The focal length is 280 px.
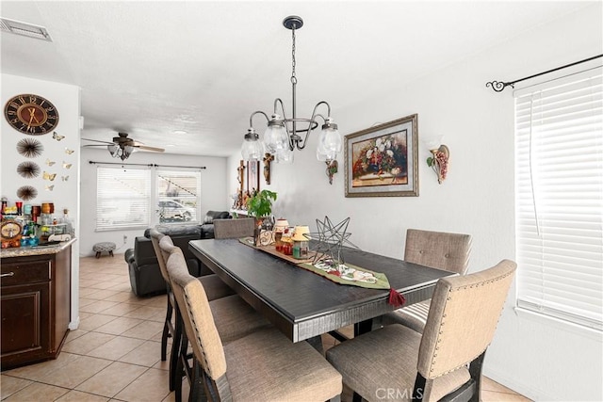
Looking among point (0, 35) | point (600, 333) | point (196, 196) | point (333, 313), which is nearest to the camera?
point (333, 313)

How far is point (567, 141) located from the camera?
1.65 m

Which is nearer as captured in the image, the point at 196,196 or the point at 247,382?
the point at 247,382

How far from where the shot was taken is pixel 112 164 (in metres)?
6.16

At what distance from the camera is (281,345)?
49.6 inches

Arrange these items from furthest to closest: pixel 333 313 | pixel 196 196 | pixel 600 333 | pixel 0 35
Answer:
pixel 196 196
pixel 0 35
pixel 600 333
pixel 333 313

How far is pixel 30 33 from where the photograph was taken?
1784mm

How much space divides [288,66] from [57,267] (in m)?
2.44

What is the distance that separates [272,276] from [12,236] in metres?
2.23

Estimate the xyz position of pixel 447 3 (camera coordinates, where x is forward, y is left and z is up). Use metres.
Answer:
(1.52, -0.79, 1.08)

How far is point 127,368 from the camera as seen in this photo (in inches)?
81.5

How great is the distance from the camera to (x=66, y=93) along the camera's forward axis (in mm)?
2611

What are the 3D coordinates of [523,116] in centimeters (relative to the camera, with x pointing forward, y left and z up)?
(183, -146, 56)

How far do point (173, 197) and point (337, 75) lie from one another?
5708 millimetres

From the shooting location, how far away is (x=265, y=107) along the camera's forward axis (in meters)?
3.33

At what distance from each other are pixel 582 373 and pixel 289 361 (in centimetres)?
174

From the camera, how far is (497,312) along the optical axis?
110cm

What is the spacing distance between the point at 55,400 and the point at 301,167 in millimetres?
3360

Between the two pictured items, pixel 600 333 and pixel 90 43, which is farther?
pixel 90 43

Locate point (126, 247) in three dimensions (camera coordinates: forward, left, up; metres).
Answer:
(6.36, 3.99, -1.06)

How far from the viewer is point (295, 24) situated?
1.66m

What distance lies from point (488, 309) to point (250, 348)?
977 millimetres

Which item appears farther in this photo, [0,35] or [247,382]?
[0,35]
